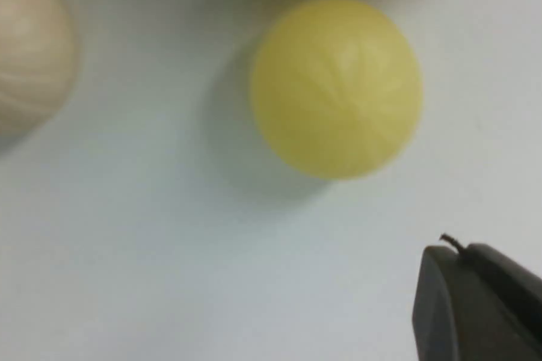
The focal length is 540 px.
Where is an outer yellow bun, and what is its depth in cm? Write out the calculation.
Pixel: (334, 77)
Opposite edges: (280, 19), (390, 159)
Span in pixels = sqrt((390 - 280)**2 + (159 - 19)**2) = 178 px
Physical span ~ 5.4 cm
Distance = focal length * physical span / span in pixels = 540 * 5.4 / 178 = 16.4 cm
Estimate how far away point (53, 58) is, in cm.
15.9
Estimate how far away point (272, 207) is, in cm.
20.2
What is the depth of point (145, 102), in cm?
19.0
